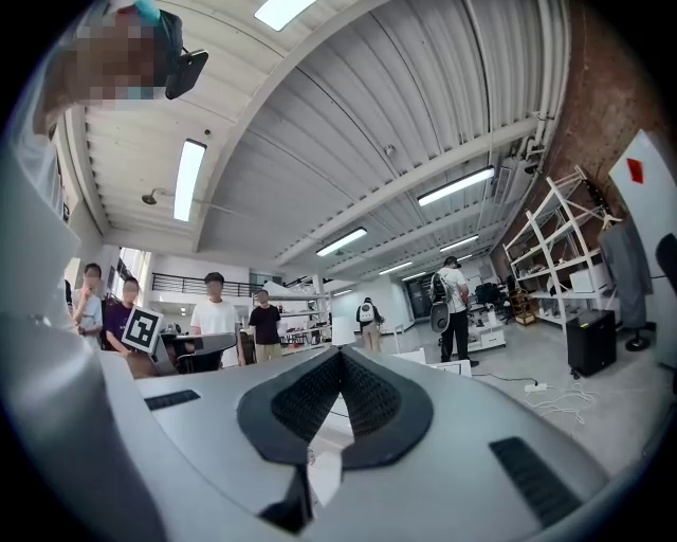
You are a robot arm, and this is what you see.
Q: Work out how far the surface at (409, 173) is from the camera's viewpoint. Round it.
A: Maybe 196 cm.
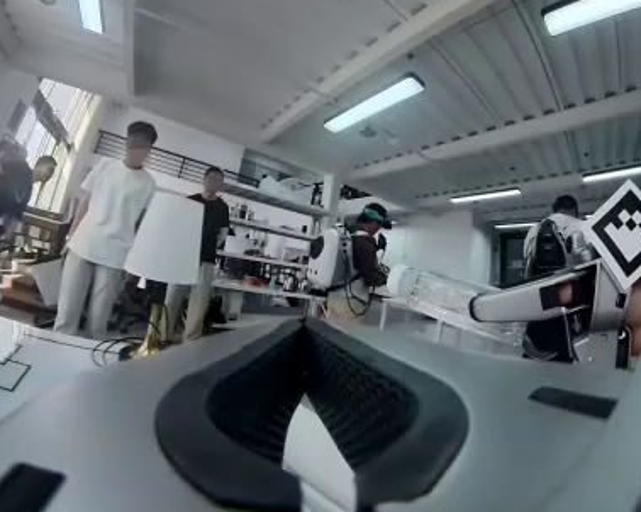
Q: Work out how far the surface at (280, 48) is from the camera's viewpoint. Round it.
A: Maybe 181 cm.
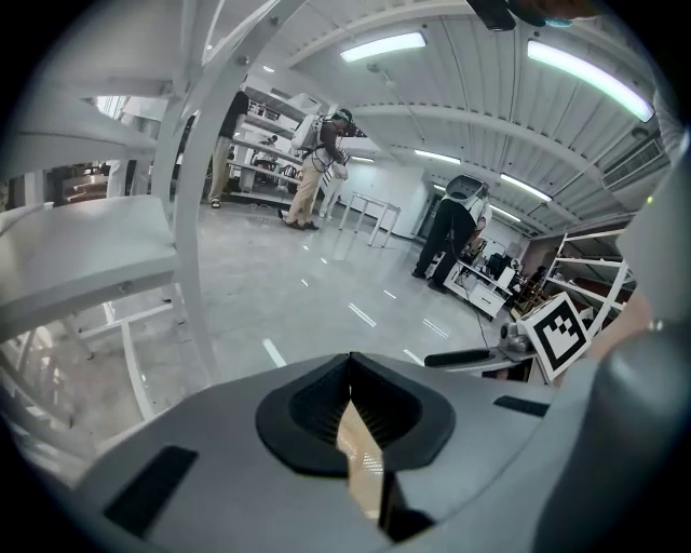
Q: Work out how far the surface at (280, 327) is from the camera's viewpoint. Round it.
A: Maybe 61 cm.
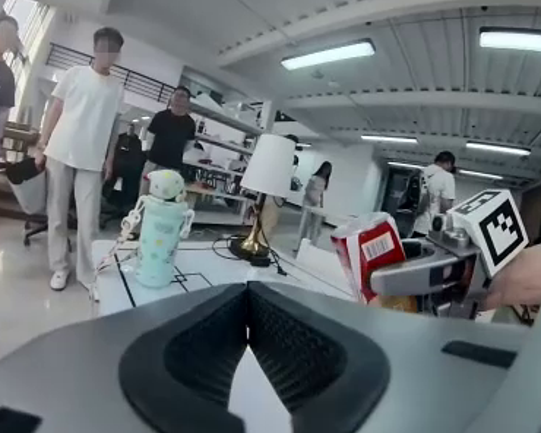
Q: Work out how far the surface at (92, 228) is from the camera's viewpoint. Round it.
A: Maybe 115 cm.
